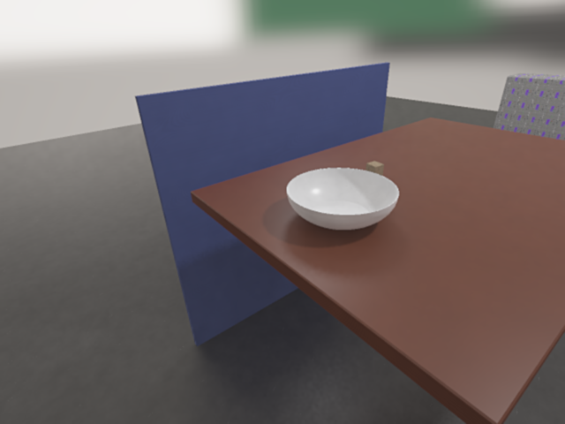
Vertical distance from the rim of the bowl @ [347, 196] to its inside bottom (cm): 5 centimeters
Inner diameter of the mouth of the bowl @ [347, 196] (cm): 20 centimeters
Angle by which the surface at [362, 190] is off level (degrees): 43°
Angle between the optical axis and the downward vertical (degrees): 61°
